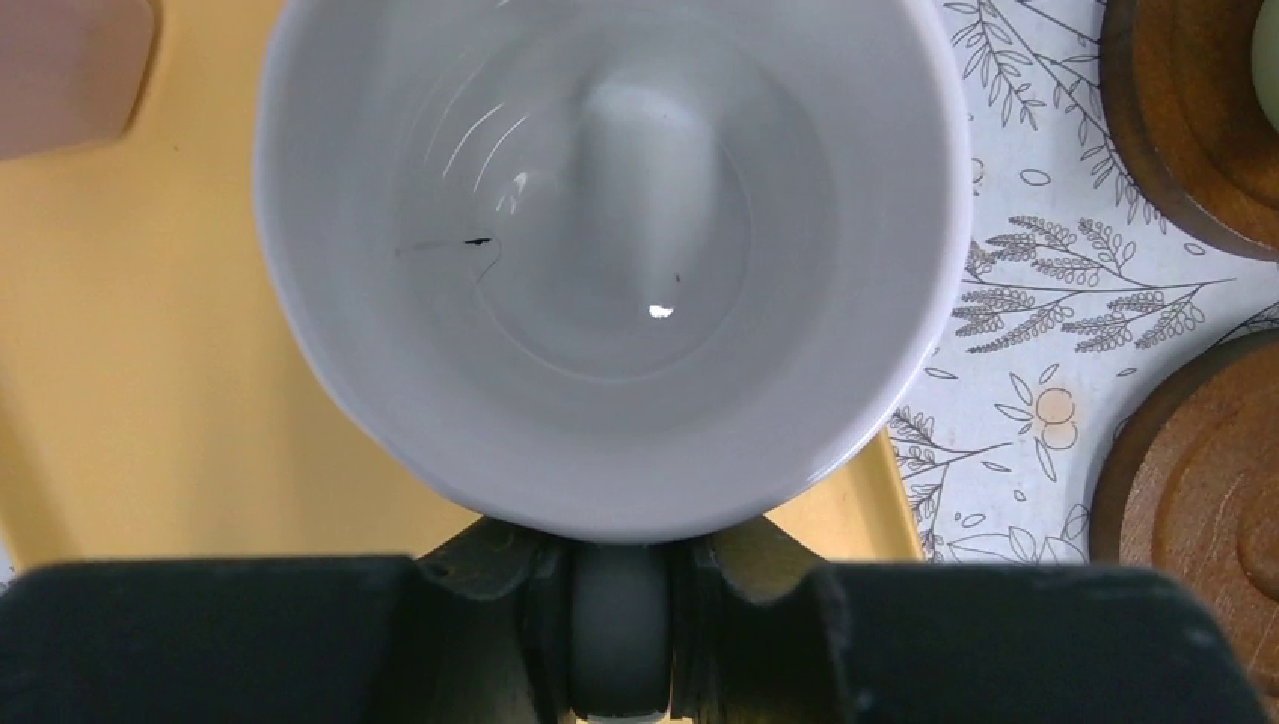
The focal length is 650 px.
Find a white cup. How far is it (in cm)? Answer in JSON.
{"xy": [619, 368], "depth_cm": 12.4}
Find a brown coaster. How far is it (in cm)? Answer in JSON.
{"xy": [1196, 139], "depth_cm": 15.8}
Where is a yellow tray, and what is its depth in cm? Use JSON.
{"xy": [184, 451], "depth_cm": 17.4}
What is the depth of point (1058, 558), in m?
0.18
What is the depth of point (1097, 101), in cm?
16.6
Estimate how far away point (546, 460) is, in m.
0.09
